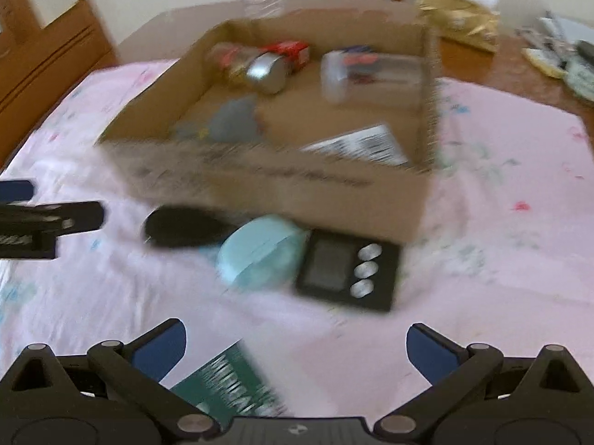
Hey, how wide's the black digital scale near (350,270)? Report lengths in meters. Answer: 0.067 m
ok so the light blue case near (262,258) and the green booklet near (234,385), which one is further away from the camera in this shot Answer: the light blue case
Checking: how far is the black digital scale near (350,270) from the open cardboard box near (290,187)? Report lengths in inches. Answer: 2.7 in
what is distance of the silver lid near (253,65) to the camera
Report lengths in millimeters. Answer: 308 mm
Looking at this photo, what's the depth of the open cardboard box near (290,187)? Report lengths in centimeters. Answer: 21.6 cm
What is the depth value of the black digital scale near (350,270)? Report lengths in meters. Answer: 0.228 m
